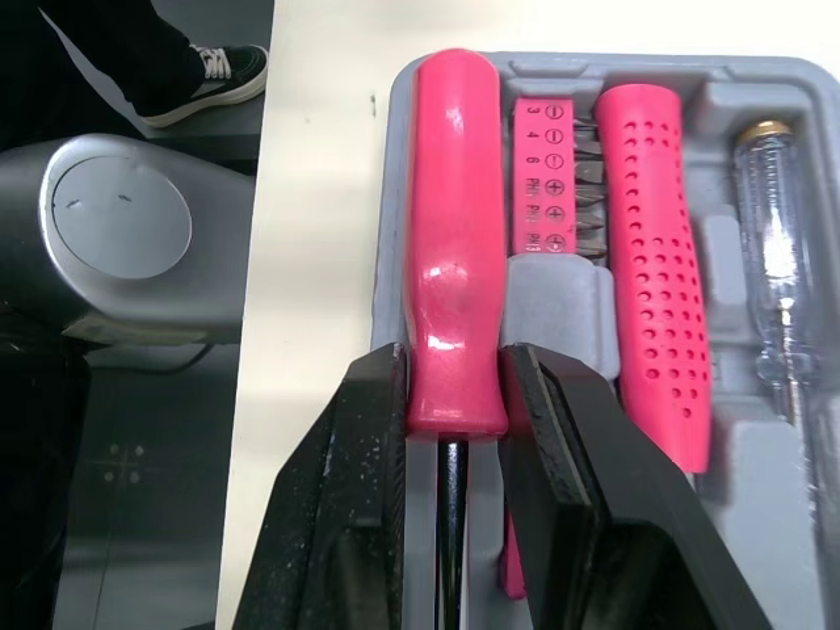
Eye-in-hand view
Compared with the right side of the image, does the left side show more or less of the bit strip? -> less
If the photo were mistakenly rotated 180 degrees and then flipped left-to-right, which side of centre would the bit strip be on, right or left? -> right
